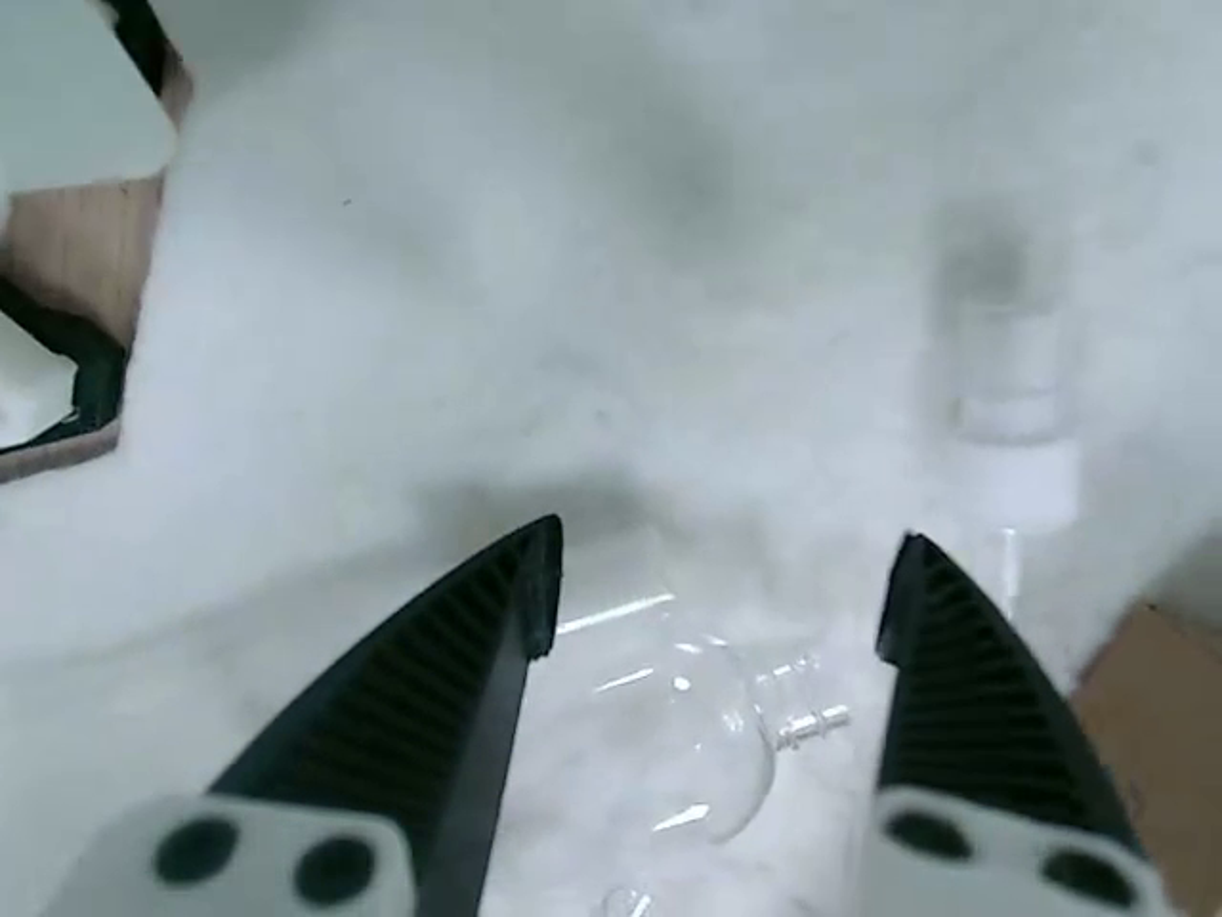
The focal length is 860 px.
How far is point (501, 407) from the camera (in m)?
0.156
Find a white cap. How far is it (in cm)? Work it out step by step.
Location: (1024, 488)
Edge pixels: (963, 487), (1080, 485)
Apparent span = √((1080 - 963)² + (487 - 485)²) = 117 px
Physical span ≈ 2.4 cm
Depth = focal length × physical span / apparent span = 860 × 2.4 / 117 = 17.6 cm
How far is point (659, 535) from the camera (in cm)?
16.7
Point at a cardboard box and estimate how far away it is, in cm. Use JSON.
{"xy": [1148, 698], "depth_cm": 19.0}
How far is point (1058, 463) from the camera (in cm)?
17.1
